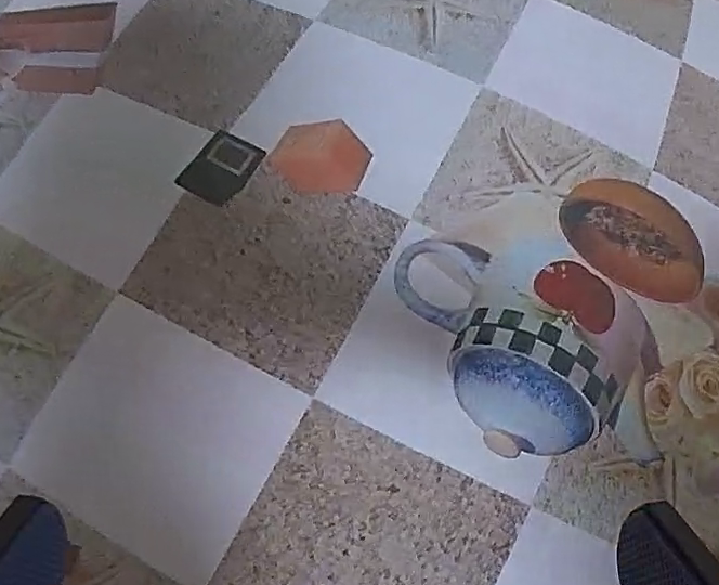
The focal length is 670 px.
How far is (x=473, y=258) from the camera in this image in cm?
19.4

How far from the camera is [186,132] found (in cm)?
20.9

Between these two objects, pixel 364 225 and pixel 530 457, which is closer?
pixel 530 457

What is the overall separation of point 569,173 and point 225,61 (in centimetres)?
12.4

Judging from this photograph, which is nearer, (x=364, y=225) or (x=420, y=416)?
(x=420, y=416)

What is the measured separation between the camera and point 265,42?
0.226m

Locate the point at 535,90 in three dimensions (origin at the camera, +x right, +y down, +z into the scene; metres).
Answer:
(0.062, -0.071, 0.222)

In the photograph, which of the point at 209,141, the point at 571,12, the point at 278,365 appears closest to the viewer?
the point at 278,365

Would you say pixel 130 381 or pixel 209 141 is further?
pixel 209 141

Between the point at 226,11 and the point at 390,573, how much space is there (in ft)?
0.659

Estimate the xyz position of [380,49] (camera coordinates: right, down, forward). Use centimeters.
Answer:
(0.8, -8.7, 22.6)

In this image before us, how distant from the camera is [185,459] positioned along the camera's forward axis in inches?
6.62

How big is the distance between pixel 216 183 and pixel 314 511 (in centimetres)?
10.3

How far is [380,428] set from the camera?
17.4 cm

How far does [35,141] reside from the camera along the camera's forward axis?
0.208 m

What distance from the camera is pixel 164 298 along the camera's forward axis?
186 millimetres

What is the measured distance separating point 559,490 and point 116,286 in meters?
0.139

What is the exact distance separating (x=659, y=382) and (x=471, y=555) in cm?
7.5

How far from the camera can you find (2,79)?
0.720ft

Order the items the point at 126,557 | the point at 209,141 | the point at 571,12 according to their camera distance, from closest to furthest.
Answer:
1. the point at 126,557
2. the point at 209,141
3. the point at 571,12

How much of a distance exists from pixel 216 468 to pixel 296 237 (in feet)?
0.232

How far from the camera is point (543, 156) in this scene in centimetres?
21.1

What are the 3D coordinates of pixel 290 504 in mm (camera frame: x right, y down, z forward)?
(-18, 55, 165)
